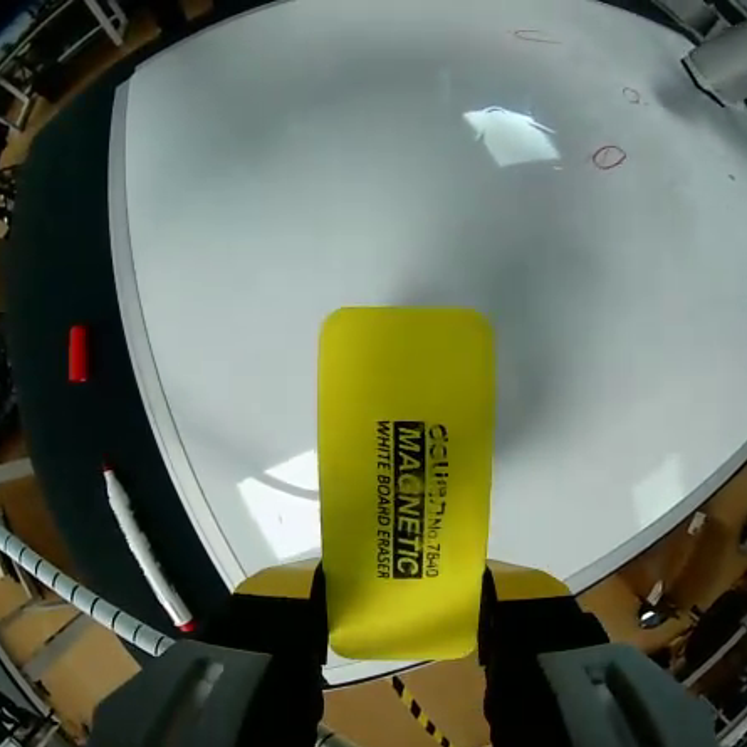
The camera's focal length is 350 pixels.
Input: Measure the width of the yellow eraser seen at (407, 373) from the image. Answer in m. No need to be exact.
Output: 0.05 m
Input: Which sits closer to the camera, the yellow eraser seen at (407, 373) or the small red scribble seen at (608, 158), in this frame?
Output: the yellow eraser
